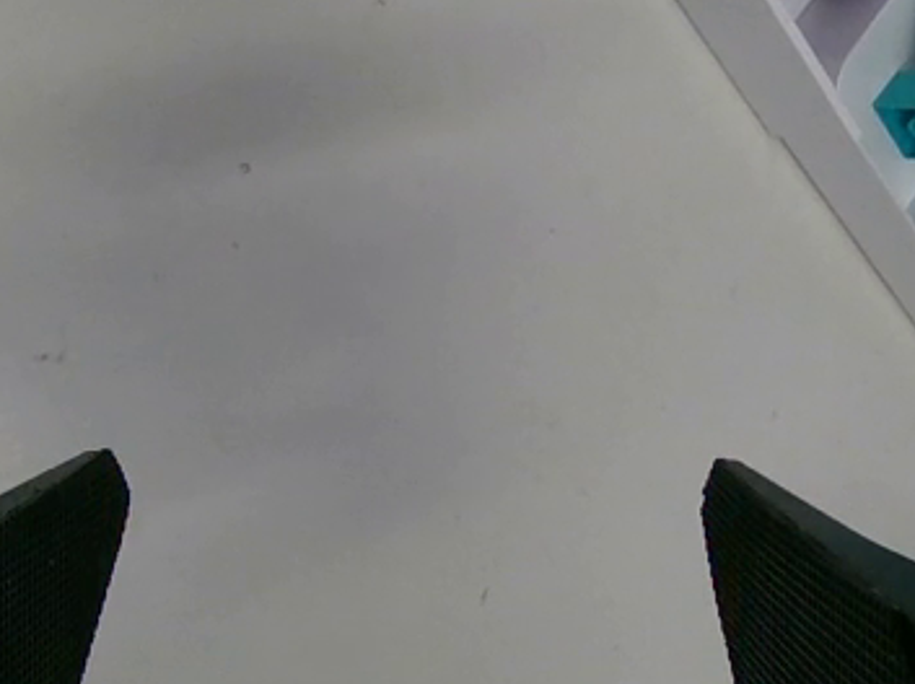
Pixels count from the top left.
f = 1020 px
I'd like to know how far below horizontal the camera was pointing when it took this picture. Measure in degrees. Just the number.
59

